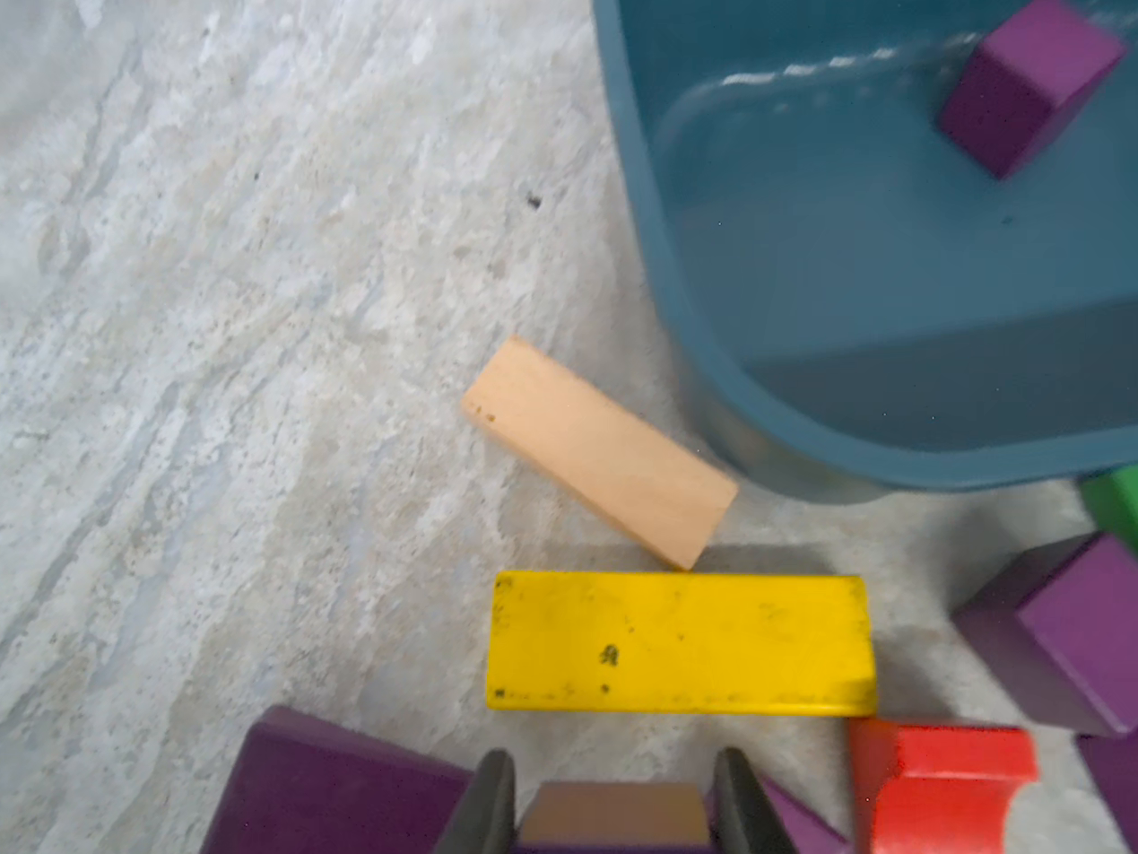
Measure the yellow block at x=683, y=642 for me, longest side.
a) 9 centimeters
b) 23 centimeters
c) 14 centimeters
d) 38 centimeters

a)

Looking at this photo, what's the depth of the tan block at x=599, y=448?
a) 7 centimeters
b) 16 centimeters
c) 3 centimeters
d) 2 centimeters

b)

